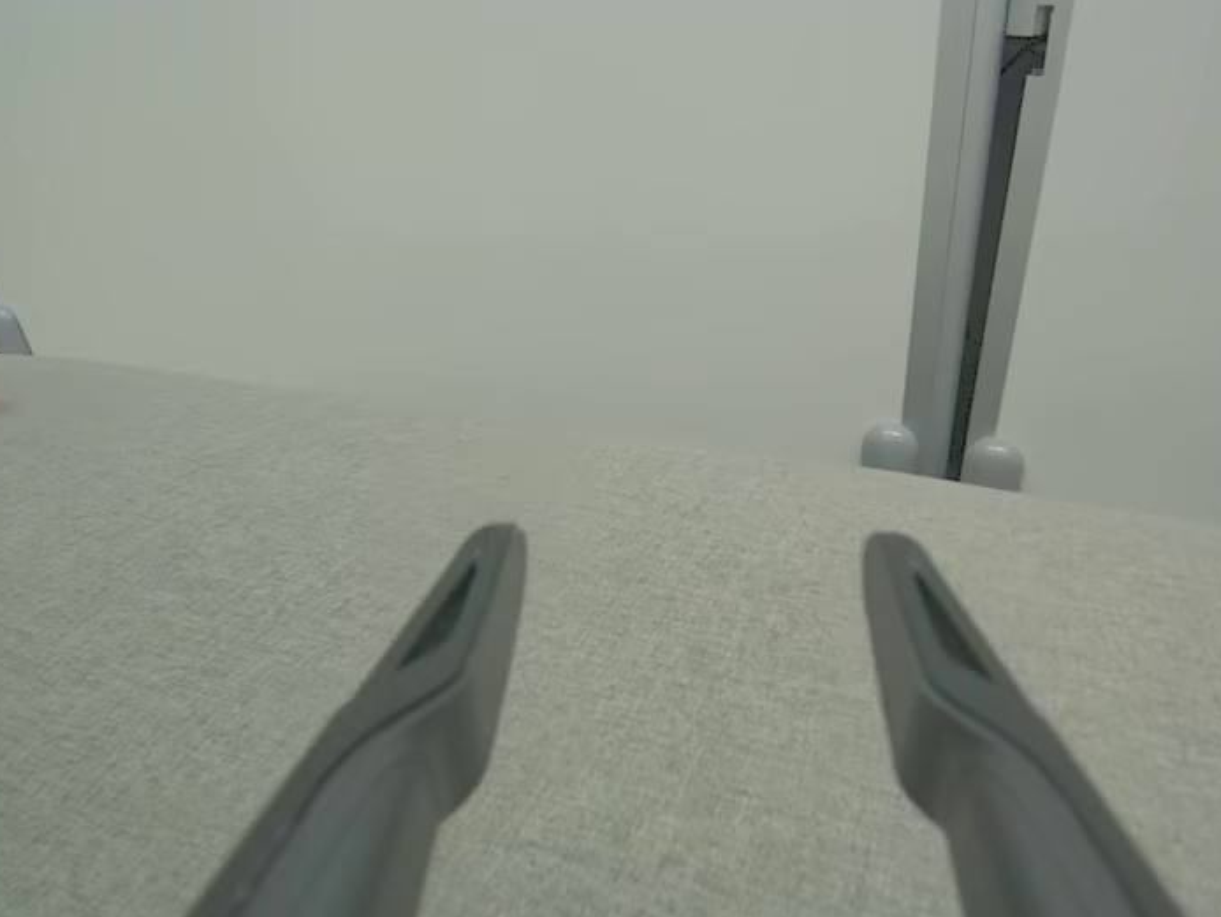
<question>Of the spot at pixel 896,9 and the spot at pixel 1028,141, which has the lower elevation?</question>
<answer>The spot at pixel 1028,141.</answer>
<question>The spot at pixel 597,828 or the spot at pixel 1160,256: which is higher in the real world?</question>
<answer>The spot at pixel 1160,256.</answer>
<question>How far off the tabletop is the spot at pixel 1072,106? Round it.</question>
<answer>About 10 cm.</answer>
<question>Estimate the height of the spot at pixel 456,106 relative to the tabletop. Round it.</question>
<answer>About 9 cm.</answer>
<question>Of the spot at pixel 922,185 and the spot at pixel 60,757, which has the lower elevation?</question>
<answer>The spot at pixel 60,757.</answer>
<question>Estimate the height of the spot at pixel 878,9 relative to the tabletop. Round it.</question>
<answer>About 15 cm.</answer>
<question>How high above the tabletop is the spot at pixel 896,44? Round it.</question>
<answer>About 13 cm.</answer>
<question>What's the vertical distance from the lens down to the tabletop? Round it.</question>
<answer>About 14 cm.</answer>
